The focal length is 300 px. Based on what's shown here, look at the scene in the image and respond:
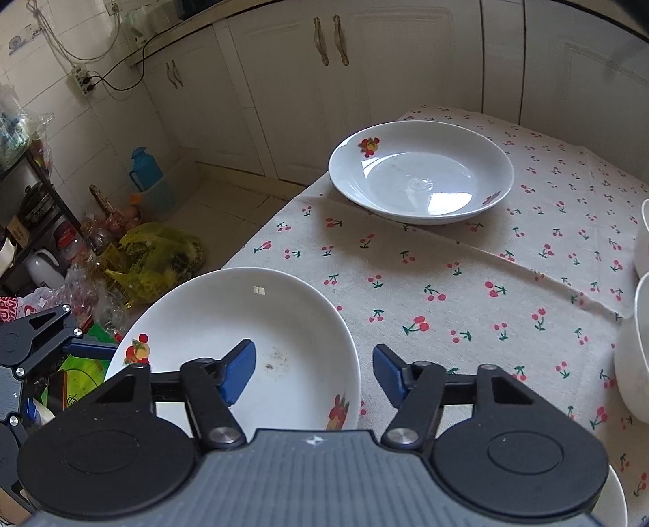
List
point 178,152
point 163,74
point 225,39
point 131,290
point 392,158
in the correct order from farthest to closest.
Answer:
point 178,152
point 163,74
point 131,290
point 225,39
point 392,158

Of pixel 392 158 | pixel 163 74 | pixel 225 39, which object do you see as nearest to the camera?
pixel 392 158

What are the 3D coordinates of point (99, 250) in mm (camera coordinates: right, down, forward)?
(-899, -116, 1017)

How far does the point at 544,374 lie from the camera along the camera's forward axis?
14.4 cm

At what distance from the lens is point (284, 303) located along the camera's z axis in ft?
0.646

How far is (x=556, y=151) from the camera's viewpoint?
0.920ft

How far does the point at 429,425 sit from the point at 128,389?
0.086 meters

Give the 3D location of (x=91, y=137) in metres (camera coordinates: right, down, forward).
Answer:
(-1.133, -0.713, 1.087)

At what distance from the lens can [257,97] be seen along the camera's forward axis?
881 millimetres

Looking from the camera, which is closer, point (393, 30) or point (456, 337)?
point (456, 337)

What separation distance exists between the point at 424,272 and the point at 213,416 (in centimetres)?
19.1

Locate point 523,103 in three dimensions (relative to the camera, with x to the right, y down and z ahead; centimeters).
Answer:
(42.4, -35.5, 42.7)

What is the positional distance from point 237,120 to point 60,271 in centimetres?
104.3

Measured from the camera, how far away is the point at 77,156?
3.501ft

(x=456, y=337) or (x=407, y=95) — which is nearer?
(x=456, y=337)

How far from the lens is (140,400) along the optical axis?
65 mm

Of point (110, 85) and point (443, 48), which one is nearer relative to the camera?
point (443, 48)

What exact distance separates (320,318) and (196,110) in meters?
1.337

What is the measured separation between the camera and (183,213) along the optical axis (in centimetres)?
139.3

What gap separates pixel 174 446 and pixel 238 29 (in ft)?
3.405

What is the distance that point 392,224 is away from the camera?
0.251 m

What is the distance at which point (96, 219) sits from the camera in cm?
114.4

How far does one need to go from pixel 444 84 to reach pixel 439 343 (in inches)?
23.96
